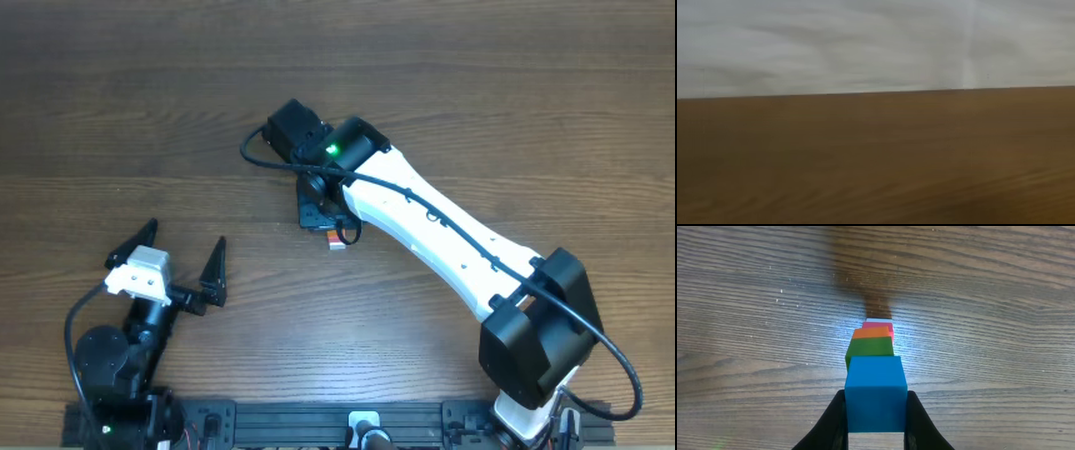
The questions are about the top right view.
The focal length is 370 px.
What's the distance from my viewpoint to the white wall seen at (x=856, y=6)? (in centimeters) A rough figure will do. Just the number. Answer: 59
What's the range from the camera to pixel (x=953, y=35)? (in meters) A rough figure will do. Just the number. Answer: 0.62
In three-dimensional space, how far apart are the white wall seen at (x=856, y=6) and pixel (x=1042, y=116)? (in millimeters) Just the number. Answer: 342
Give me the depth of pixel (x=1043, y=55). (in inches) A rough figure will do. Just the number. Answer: 26
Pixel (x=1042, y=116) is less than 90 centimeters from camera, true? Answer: Yes.
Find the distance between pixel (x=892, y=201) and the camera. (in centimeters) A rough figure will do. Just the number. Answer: 39
